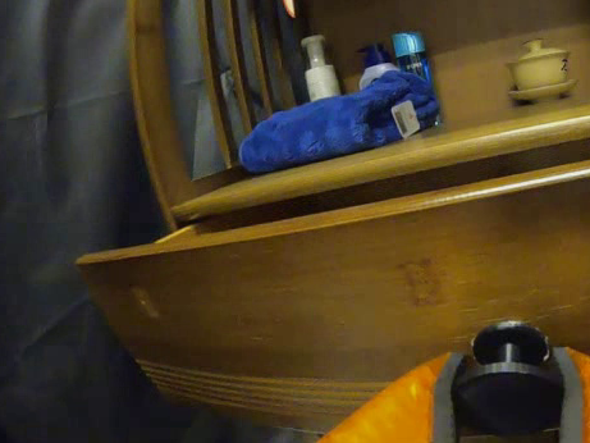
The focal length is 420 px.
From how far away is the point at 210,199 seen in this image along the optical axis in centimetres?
35.3

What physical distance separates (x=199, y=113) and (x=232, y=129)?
5.0cm

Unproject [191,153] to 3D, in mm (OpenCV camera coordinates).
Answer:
(-109, -71, 408)

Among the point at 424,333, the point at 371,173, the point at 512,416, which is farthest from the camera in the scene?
the point at 371,173

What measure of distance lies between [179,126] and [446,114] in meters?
0.399

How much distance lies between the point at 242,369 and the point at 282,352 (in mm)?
36

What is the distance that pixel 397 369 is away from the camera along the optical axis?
6.24 inches

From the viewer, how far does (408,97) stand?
1.453 feet

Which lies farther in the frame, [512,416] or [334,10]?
[334,10]

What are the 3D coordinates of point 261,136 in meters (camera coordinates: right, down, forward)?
(-0.039, -0.098, 0.437)

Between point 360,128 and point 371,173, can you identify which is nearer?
point 371,173

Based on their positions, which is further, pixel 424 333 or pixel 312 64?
pixel 312 64

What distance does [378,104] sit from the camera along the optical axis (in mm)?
374

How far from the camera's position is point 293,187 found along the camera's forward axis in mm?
304

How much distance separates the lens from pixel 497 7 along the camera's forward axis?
19.43 inches

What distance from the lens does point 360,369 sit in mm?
167

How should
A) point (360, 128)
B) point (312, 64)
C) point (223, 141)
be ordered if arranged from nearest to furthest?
point (360, 128) < point (223, 141) < point (312, 64)

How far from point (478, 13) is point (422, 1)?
9.2cm

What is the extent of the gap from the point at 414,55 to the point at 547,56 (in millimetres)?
192

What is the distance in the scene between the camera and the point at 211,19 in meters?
0.441

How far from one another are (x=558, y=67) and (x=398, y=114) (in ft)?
0.729

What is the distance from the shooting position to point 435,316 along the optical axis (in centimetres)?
14.2

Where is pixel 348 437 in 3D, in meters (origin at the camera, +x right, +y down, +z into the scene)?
(0.007, 0.064, 0.098)
